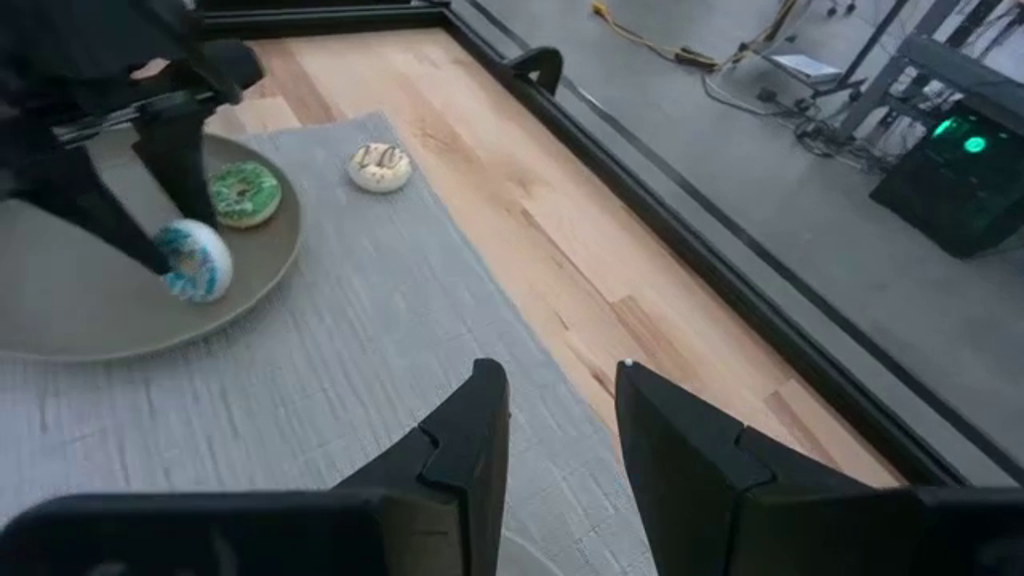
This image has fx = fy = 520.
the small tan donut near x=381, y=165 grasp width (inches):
1.8
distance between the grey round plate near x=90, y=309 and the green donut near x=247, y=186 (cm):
11.8
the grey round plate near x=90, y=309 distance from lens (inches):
11.5
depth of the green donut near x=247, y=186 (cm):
35.4
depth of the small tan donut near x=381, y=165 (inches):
16.2
